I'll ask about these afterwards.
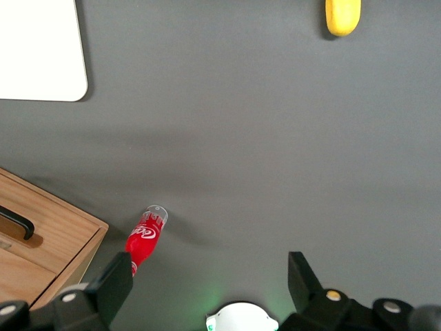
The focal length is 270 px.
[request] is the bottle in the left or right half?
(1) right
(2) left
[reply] (2) left
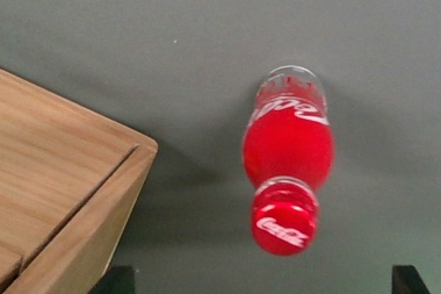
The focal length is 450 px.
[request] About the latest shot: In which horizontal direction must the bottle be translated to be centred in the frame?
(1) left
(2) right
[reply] (1) left
